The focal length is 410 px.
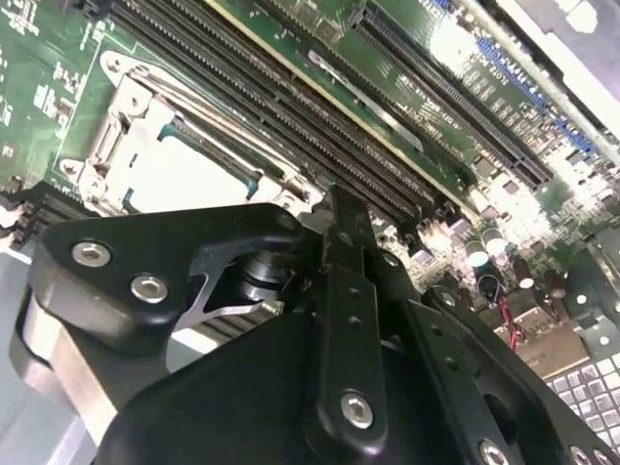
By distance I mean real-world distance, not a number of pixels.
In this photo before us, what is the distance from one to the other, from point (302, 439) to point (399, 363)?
3.2cm

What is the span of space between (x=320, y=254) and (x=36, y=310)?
6.6 centimetres

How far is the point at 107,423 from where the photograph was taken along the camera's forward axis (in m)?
0.064

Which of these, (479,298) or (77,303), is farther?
(479,298)

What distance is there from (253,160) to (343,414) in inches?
4.66

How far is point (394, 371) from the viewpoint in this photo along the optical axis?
8.4cm

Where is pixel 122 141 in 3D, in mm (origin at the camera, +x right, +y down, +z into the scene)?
(-74, -36, 160)

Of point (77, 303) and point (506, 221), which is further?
point (506, 221)

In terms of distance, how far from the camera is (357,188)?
0.165 meters

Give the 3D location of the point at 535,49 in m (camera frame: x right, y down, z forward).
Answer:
(0.038, -0.031, 0.068)

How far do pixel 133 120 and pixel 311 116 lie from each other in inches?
2.67

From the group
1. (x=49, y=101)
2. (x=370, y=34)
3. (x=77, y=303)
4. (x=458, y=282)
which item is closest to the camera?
(x=77, y=303)

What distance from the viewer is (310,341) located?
0.265ft

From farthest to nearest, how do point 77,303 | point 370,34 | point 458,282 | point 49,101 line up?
point 458,282 → point 49,101 → point 370,34 → point 77,303

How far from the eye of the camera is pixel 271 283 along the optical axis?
11.0 centimetres

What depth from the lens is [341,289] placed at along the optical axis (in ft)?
0.300

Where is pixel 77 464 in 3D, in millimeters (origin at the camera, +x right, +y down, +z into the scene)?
(-100, 99, 173)

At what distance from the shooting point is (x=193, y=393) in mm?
62

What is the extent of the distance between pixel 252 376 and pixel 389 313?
0.045 metres

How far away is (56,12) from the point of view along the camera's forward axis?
139 mm

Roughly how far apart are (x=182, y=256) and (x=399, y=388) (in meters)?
0.051

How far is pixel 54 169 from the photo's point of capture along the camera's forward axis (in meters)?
0.180

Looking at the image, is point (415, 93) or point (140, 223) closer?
point (140, 223)
